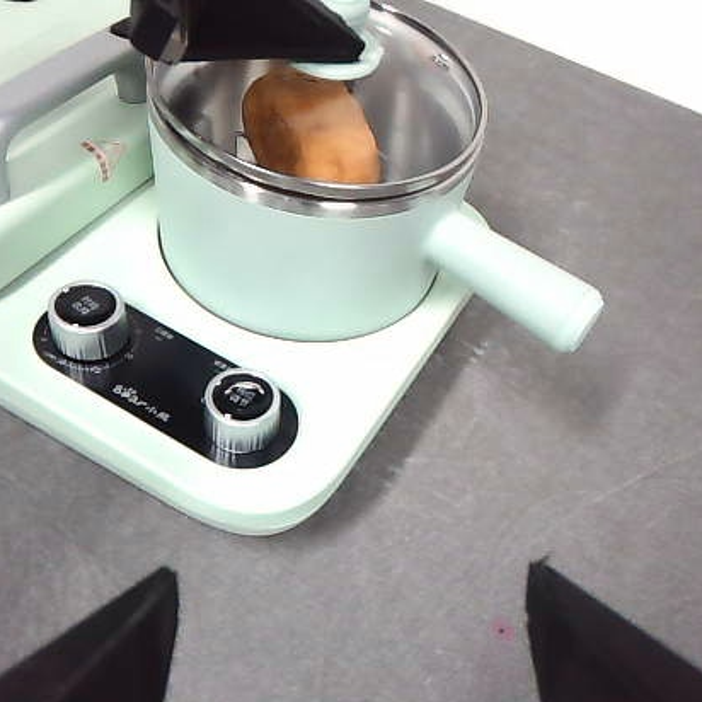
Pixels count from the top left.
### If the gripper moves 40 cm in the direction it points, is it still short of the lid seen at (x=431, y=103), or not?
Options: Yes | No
No

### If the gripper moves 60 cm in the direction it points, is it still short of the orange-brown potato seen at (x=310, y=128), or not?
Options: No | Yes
No

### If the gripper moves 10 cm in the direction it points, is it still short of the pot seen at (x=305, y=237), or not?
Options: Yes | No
Yes

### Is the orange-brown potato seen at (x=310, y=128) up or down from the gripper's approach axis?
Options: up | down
up

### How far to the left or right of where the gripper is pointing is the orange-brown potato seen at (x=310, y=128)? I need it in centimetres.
left 1.9 cm

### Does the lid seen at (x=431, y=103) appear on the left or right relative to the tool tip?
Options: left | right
right

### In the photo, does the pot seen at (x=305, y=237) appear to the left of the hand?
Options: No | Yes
Yes

